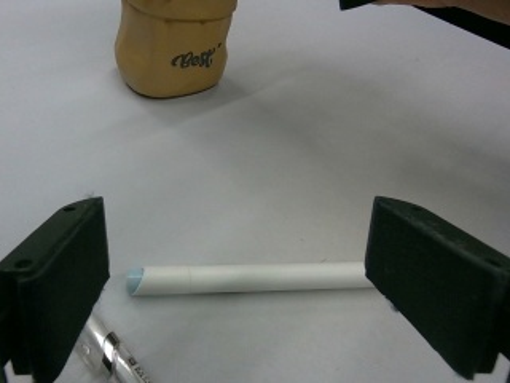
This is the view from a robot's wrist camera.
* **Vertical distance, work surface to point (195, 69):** 1.0 inches
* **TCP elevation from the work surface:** 2.5 inches
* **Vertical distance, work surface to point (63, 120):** 0.0 inches
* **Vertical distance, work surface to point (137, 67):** 1.0 inches
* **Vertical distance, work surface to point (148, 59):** 1.3 inches
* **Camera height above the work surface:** 6.0 inches
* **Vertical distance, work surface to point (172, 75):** 0.9 inches
